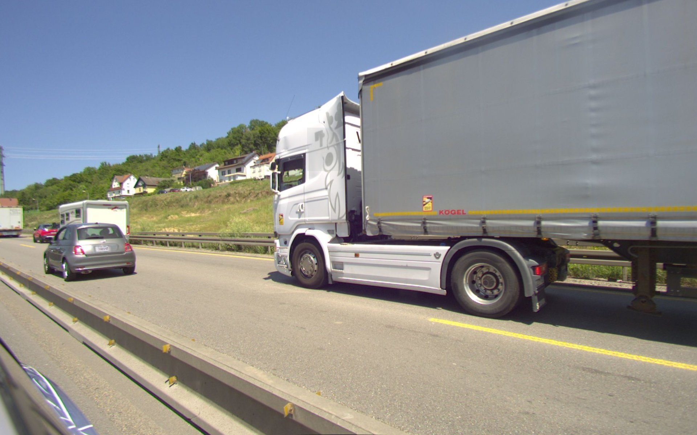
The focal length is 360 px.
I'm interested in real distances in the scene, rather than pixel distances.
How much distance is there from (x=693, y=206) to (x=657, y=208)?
0.93 ft

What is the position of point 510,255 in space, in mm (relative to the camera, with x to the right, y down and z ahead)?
(2286, 512, 4939)

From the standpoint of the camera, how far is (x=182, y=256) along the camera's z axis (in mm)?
16331

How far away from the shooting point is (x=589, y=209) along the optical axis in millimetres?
4356

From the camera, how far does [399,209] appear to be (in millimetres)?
6962

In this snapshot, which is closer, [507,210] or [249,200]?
[507,210]

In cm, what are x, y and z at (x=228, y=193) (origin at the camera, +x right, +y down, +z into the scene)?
(-2450, -476, 7773)

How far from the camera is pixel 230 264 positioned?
1278 centimetres

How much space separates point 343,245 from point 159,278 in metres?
5.59

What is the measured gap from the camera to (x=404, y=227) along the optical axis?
616cm

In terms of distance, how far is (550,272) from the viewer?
4.86m

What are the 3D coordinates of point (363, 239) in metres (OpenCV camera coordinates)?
(0.38, 0.42, 6.73)

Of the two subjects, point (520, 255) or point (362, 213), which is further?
point (362, 213)

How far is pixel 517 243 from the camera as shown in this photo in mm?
5465

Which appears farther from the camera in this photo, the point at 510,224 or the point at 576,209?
the point at 510,224

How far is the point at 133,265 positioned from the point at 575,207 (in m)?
9.23

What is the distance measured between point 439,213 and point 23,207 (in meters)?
58.6

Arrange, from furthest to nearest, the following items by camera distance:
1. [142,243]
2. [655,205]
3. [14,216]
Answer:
[14,216]
[142,243]
[655,205]

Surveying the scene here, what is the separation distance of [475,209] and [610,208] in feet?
5.21

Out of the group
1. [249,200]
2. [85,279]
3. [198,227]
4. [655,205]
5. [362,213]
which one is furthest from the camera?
[249,200]

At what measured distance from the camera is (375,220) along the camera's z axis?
256 inches

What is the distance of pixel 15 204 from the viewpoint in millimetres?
45799

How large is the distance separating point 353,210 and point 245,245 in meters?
10.3
